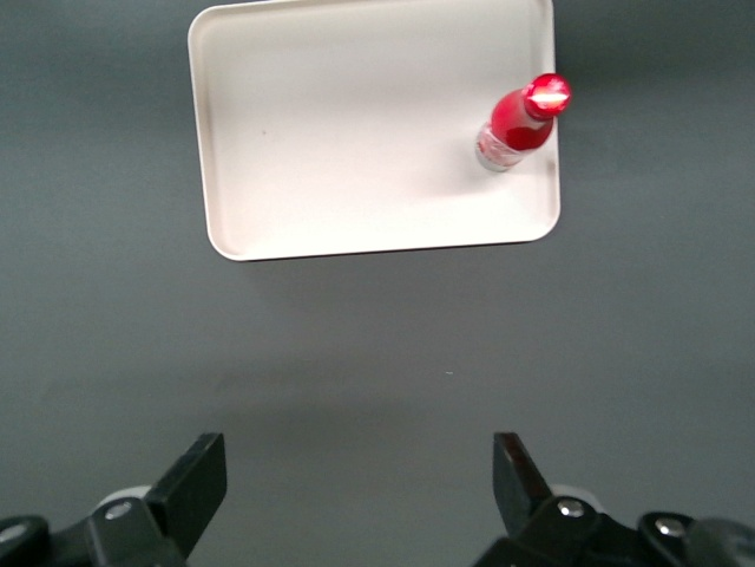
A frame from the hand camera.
To grasp the tray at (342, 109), the jaws have to slide left.
From the hand's current position, the bottle is to the right.
The range from the camera to the bottle is 0.34 meters.
Only counting the approach direction, the tray is forward of the fingertip plane by 0.36 meters.
Per the wrist feed, pointing the jaws at the bottle needs a move up.
